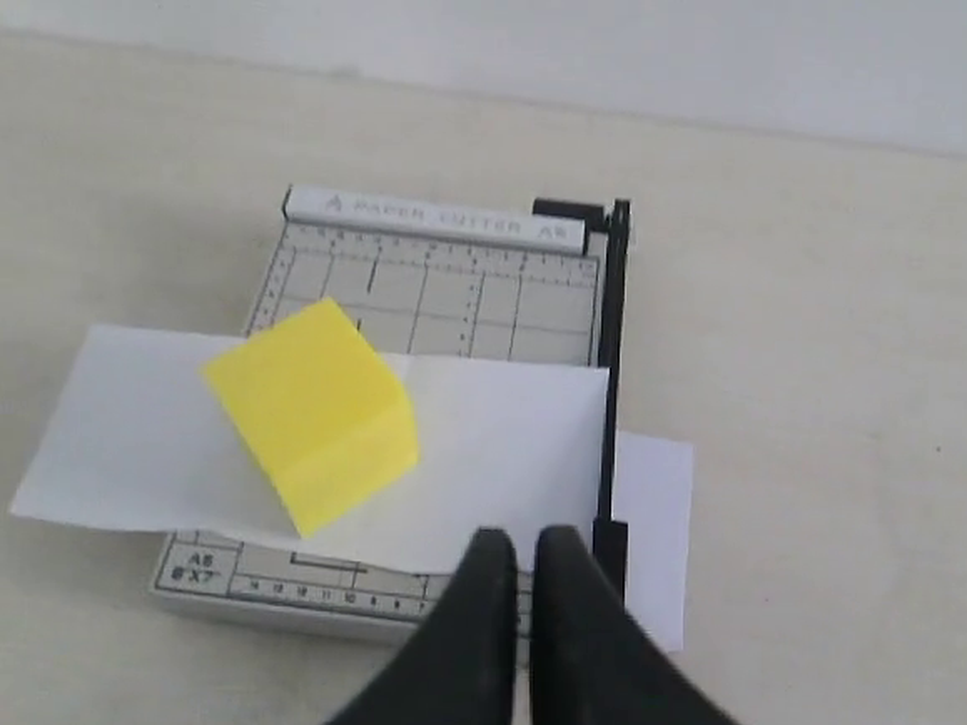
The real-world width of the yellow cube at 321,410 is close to 0.061 m.
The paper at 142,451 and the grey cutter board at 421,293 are 0.152 m apart.
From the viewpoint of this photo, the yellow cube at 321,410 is 0.325 m away.
